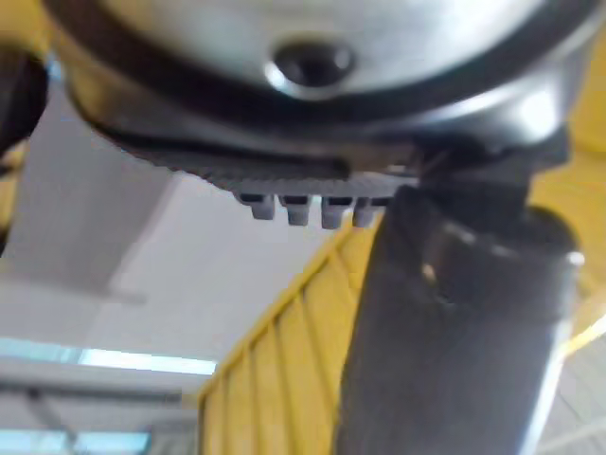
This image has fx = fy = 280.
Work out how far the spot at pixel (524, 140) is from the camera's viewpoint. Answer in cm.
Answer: The spot at pixel (524, 140) sits about 4.6 cm away.
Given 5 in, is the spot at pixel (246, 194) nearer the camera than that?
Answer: yes
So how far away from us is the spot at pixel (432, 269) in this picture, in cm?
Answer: It's about 5.1 cm away.
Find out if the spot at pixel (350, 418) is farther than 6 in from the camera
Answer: no
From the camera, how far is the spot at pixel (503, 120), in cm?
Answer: Roughly 4.4 cm.
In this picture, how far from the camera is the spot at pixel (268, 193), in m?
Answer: Its depth is about 0.092 m.
